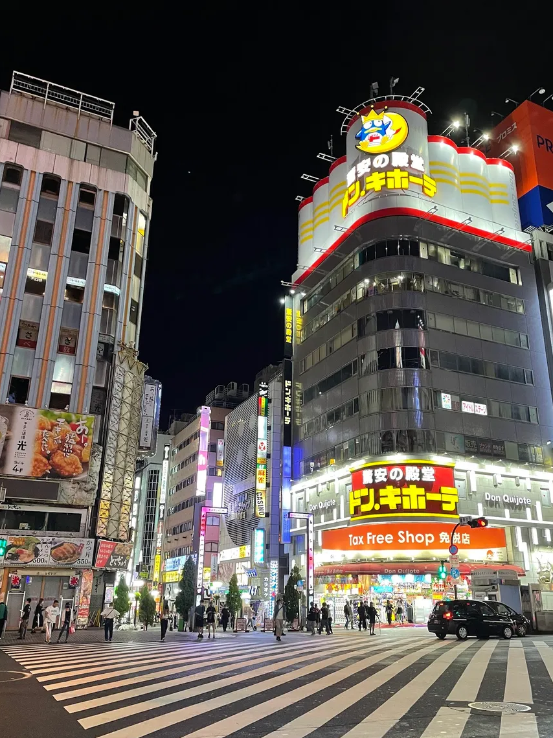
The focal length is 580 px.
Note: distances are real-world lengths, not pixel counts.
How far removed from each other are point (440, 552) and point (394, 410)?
10.5 meters

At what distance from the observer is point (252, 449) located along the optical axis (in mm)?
64433

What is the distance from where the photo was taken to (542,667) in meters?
13.4

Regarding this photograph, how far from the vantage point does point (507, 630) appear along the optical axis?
972 inches

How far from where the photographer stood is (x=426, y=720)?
7.76 m

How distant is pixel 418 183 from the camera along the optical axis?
4827cm

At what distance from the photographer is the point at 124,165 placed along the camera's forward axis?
160ft

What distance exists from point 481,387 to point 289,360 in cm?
1983

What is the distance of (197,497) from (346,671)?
6727 centimetres

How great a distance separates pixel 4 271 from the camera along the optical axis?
42.5m

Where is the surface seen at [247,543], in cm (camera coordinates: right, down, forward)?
(-308, 1872, 6152)

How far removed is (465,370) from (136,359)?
25.5 meters

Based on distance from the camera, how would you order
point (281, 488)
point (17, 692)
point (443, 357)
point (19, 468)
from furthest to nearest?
point (281, 488), point (443, 357), point (19, 468), point (17, 692)

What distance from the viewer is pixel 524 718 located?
25.5 feet

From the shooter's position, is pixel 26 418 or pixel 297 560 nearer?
pixel 26 418

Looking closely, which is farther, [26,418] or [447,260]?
[447,260]

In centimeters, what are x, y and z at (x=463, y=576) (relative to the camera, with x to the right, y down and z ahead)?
(1325, 1464, 4010)

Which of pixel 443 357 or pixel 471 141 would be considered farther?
pixel 471 141

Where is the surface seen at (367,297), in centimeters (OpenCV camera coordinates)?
(723, -564, 4572)

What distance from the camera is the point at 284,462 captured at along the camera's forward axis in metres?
53.9

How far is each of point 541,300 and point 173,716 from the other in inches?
1957

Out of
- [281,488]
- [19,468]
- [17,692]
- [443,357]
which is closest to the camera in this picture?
[17,692]

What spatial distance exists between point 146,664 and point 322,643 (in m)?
11.1
